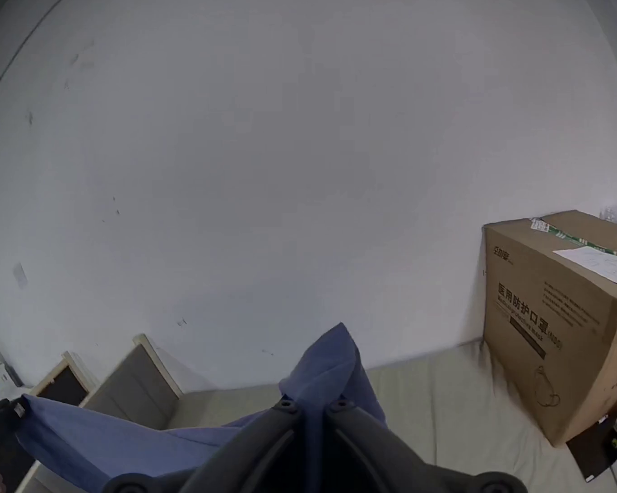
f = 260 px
Question: The spot at (250, 365) is how far from the camera? Roughly is fine.
Answer: About 1.05 m

Question: The spot at (249, 375) is how far from the camera? Roughly is fine.
Answer: About 1.06 m

Question: The spot at (515, 208) is how far from the camera? Roughly is fine.
Answer: About 0.78 m

